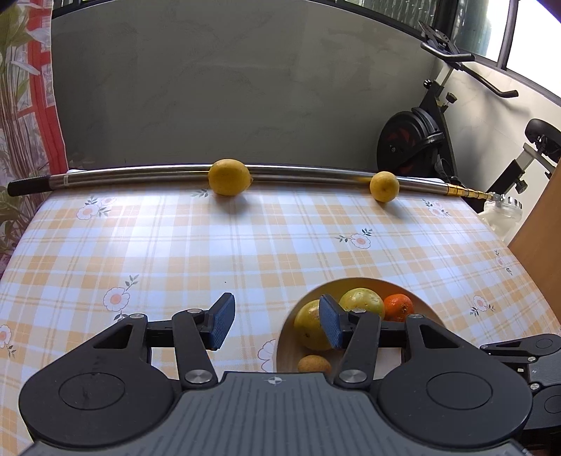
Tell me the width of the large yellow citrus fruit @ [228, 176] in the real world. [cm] 6.0 cm
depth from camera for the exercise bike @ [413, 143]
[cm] 112.3 cm
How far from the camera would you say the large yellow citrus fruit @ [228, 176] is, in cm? 36.3 cm
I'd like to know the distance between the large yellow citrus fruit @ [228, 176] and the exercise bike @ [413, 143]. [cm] 113.8 cm
